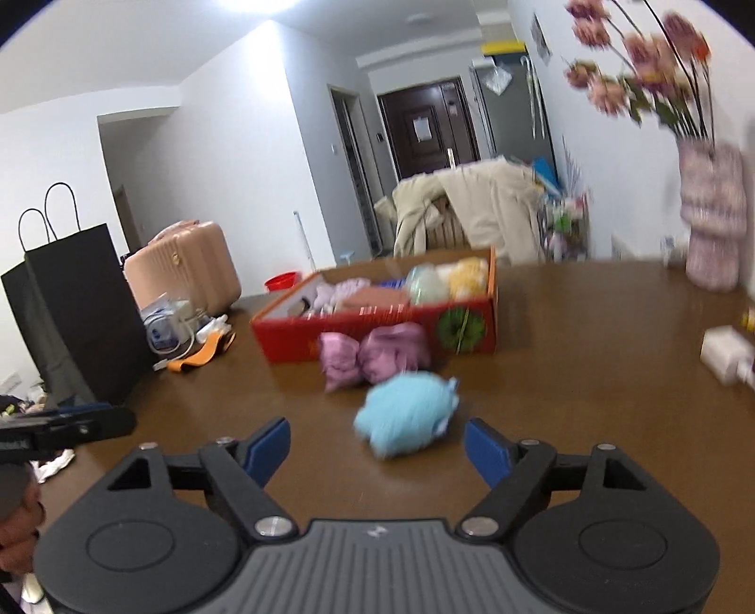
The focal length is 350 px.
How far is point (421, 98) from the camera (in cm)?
383.9
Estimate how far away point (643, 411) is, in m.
0.242
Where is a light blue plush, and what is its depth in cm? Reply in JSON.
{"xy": [407, 410], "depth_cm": 28.3}
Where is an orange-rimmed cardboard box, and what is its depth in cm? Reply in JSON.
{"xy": [462, 327], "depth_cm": 37.8}
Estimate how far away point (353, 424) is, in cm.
34.0
